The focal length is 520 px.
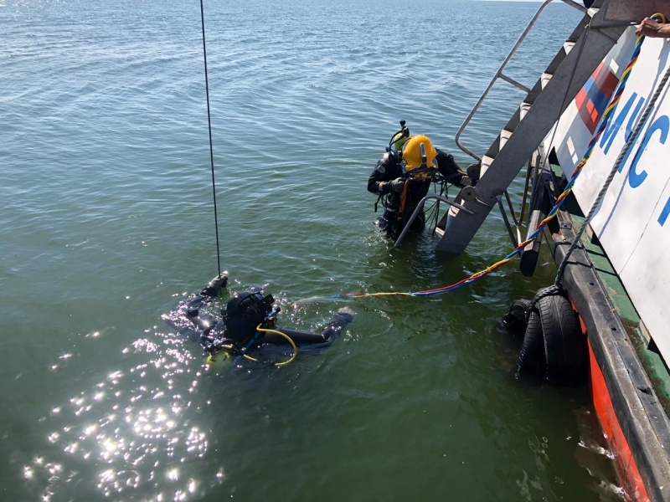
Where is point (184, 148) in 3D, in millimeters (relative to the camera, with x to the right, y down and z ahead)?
(-3423, -2336, 11781)

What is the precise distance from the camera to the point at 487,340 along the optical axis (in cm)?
540

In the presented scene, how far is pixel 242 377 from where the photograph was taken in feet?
15.9

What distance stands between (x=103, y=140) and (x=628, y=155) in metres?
11.1

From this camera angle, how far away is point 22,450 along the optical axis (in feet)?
13.9

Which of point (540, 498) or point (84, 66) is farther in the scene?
point (84, 66)

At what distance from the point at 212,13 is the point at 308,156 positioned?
3367cm

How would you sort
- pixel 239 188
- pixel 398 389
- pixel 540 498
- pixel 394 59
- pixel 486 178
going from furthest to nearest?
1. pixel 394 59
2. pixel 239 188
3. pixel 486 178
4. pixel 398 389
5. pixel 540 498

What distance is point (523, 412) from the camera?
14.7ft

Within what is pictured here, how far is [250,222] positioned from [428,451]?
198 inches

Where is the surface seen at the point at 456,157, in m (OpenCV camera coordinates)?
(2.60, -1.99, 11.03)

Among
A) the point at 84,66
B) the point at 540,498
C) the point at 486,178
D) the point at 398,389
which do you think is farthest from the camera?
the point at 84,66

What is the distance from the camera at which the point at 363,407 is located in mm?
4625

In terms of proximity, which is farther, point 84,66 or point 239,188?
point 84,66

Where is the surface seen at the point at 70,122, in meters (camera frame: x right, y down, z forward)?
(-6.82, -3.32, 13.35)

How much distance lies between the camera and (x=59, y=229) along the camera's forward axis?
7961mm

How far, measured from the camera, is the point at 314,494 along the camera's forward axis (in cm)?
387

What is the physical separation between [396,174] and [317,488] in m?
4.27

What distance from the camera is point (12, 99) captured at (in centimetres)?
1480

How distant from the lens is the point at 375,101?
16.3 m

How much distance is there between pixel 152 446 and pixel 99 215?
5279mm

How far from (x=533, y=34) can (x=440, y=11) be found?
31.9m

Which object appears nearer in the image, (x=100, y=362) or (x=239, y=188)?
(x=100, y=362)
